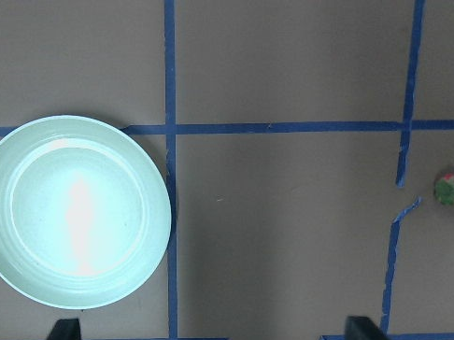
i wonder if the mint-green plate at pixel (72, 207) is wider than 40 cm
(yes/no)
no
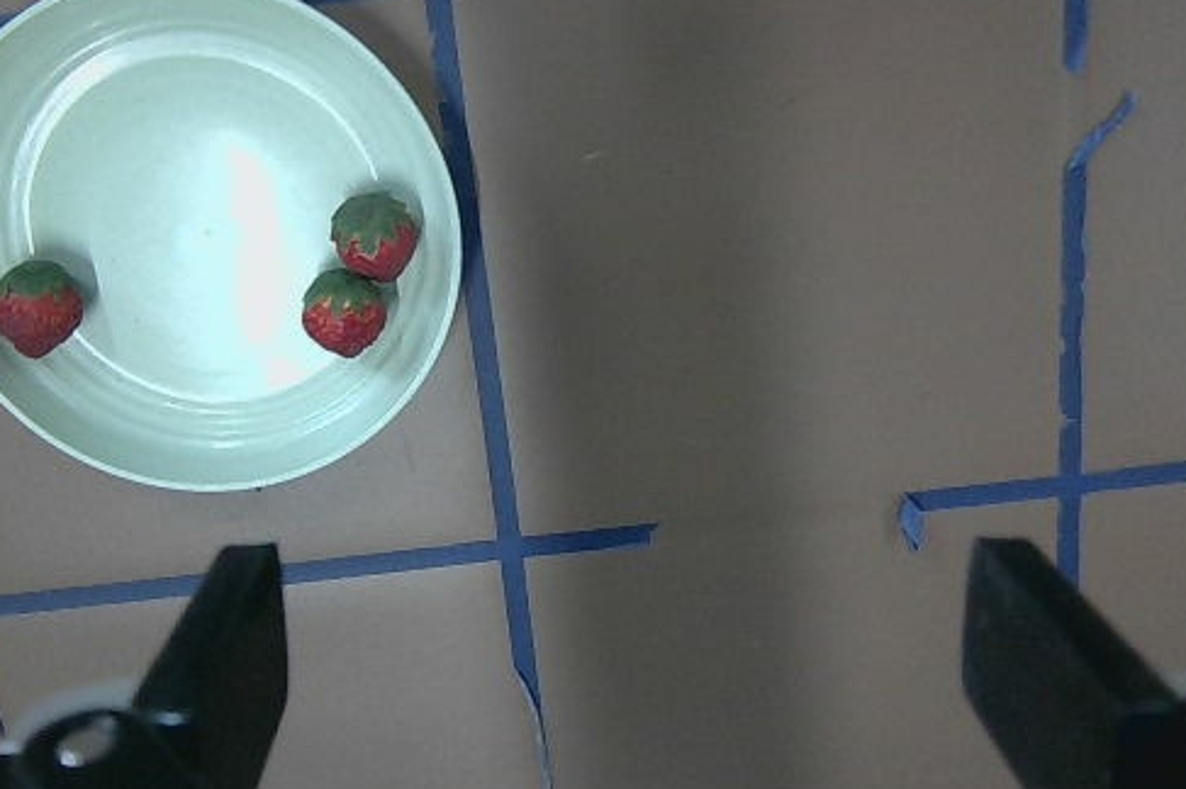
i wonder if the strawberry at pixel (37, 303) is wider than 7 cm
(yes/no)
no
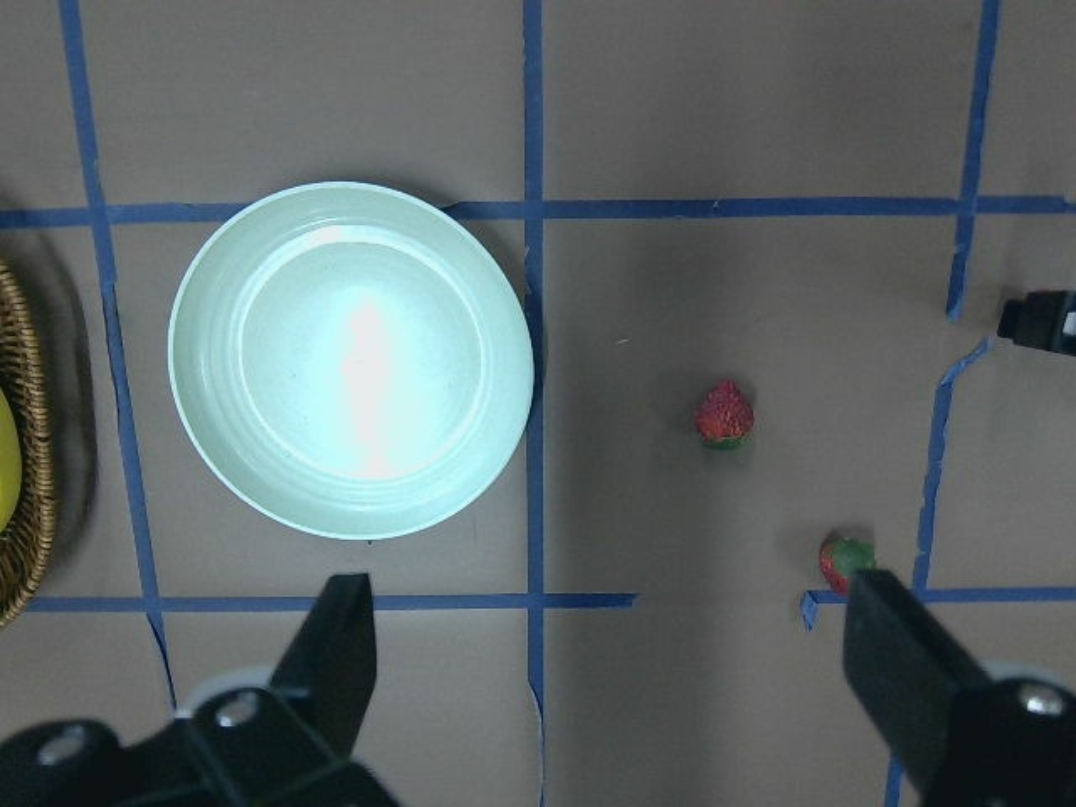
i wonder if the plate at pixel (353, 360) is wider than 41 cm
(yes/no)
no
